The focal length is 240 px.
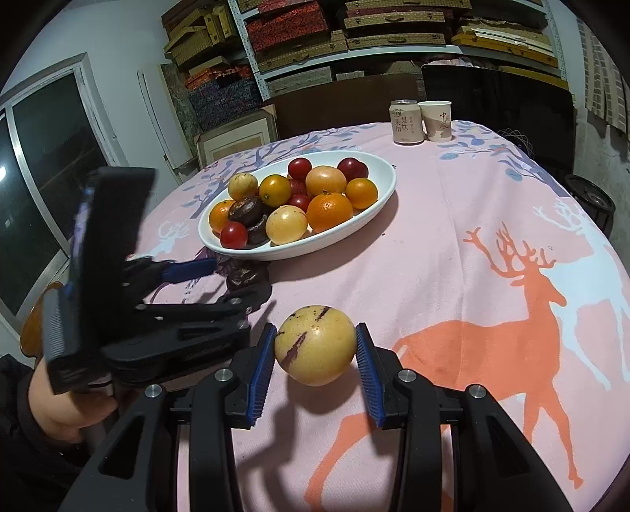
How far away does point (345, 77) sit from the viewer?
1045 mm

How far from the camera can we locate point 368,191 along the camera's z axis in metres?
0.239

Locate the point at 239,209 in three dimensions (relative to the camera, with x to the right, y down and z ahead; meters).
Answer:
(-0.082, -0.063, 0.243)

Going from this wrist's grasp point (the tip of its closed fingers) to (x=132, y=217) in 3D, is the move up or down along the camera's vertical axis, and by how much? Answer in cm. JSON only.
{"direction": "up", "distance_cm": 5.8}

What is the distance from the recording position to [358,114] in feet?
3.700

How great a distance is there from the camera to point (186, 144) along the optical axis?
1405 mm

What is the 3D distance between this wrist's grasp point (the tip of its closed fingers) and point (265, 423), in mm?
70

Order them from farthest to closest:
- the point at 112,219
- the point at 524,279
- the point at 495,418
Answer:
1. the point at 524,279
2. the point at 112,219
3. the point at 495,418

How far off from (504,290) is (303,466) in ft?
0.615

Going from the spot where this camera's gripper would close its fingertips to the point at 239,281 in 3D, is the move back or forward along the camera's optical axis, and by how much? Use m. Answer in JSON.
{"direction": "forward", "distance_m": 0.078}

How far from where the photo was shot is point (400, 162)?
0.359m

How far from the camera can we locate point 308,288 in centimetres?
20.9

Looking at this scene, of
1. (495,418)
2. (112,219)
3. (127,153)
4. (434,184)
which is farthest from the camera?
(127,153)

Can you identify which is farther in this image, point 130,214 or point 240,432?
point 240,432

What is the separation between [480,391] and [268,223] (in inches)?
8.57

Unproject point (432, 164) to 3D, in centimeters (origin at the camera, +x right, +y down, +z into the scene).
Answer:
(18.6, -16.6, 33.0)

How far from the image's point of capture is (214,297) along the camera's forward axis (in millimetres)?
232

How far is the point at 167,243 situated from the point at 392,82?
1.290 meters

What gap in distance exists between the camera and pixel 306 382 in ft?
0.340

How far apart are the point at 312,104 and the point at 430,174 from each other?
1174 millimetres

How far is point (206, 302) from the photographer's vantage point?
0.756ft

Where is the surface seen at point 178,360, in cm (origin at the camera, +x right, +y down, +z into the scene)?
(-6.7, 4.5, 9.8)

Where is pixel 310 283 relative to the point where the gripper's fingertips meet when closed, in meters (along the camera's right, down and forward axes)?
(-0.006, -0.024, 0.084)

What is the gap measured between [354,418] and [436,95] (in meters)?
1.338

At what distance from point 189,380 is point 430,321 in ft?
0.605

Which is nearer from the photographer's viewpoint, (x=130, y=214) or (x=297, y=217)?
(x=130, y=214)

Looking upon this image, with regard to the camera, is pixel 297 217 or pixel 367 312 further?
pixel 297 217
